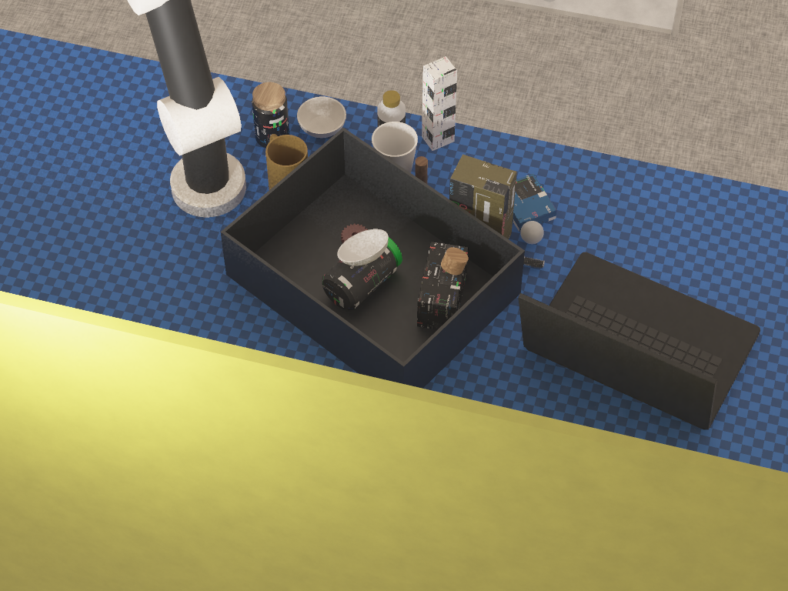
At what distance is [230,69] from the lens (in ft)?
14.711

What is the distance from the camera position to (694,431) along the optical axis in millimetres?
2853

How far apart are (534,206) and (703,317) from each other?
35.2cm

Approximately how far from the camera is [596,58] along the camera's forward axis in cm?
450.4

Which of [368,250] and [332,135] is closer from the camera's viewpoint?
[368,250]

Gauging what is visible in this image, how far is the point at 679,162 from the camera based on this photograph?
4308 millimetres

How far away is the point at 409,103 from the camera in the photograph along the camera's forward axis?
4.418 meters

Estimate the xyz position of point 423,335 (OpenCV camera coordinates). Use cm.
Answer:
(4.9, 6.7, 295.6)

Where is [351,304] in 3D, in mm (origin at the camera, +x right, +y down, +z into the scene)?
(-70, 15, 2945)

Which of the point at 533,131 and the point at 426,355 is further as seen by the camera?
the point at 533,131

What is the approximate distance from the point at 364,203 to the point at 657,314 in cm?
54.6

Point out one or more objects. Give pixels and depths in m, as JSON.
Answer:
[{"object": "box", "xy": [439, 103], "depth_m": 3.092}, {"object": "jar", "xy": [360, 278], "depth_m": 2.940}]

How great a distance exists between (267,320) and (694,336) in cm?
70.8

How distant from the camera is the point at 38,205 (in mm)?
3119

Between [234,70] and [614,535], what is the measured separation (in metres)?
2.185

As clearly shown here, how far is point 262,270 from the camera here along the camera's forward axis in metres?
2.916

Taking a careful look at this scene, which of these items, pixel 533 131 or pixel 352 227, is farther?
pixel 533 131

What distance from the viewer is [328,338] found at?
9.546 feet
